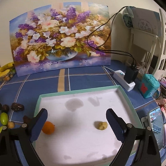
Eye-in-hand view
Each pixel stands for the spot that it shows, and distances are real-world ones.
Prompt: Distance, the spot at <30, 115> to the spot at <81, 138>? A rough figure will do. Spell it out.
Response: Seven inches

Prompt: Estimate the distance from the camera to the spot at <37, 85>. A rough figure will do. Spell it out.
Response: Twelve inches

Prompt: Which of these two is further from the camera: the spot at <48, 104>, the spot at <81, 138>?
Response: The spot at <48, 104>

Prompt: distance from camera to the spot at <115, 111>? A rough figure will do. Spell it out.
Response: Nine inches

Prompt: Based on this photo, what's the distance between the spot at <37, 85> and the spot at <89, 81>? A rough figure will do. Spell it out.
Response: Nine inches

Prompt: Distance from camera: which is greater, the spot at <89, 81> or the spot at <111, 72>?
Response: The spot at <111, 72>

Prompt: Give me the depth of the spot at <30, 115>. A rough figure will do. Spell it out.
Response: Eight inches

